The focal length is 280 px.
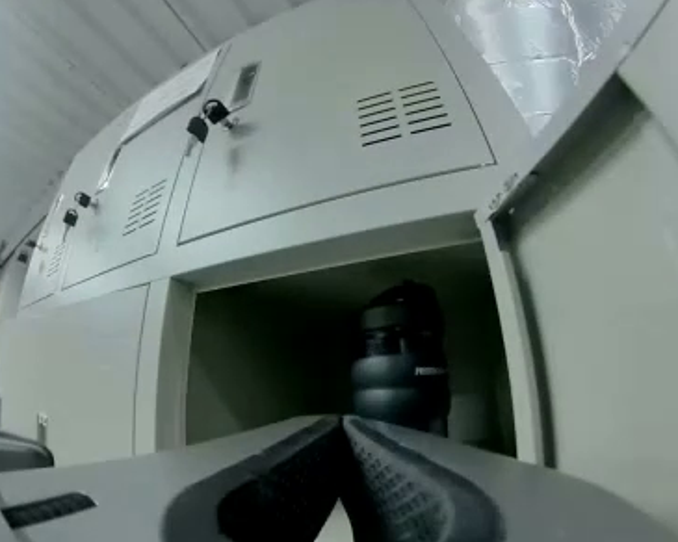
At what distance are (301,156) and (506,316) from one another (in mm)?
187

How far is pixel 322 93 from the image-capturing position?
0.806 ft

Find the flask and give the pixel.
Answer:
(400,357)

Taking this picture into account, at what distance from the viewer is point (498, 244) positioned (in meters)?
0.14

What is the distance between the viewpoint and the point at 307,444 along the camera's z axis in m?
0.09

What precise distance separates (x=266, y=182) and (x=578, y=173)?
208mm

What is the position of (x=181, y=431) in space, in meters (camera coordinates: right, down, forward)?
(-0.130, 0.132, 0.194)

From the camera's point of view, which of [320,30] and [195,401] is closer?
[195,401]

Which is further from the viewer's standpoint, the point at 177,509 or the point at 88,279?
the point at 88,279

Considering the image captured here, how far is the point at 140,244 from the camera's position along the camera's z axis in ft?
0.88

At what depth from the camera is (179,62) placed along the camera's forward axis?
1.33 m

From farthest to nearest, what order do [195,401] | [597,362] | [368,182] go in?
[195,401] → [368,182] → [597,362]

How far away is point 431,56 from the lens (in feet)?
0.71

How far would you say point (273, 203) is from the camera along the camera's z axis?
21.1 cm

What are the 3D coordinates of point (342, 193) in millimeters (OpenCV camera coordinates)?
(3, -53, 191)

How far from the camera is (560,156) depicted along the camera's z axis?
0.09 metres

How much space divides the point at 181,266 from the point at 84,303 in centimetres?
19.4

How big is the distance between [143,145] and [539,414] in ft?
1.80
